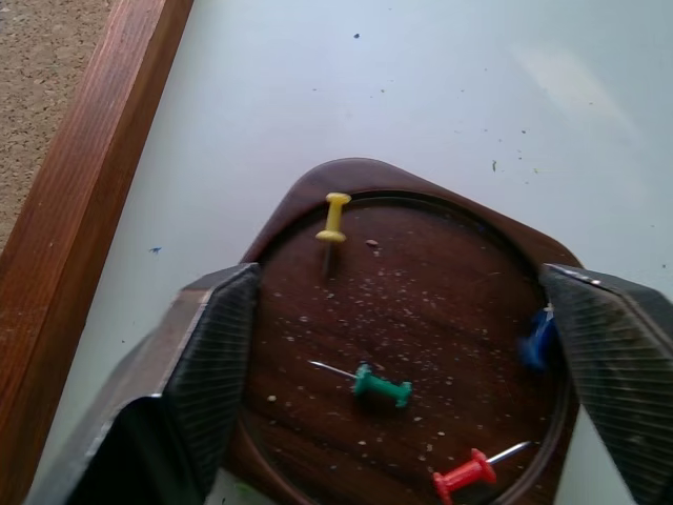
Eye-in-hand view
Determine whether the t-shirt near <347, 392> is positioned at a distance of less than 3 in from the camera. No t-shirt in view, so I can't say.
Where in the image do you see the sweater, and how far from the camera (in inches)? The camera can't see the sweater from here.
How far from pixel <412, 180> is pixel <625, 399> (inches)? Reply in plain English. Looks like 2.8 in.
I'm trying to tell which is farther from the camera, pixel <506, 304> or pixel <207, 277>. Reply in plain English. Pixel <506, 304> is further.
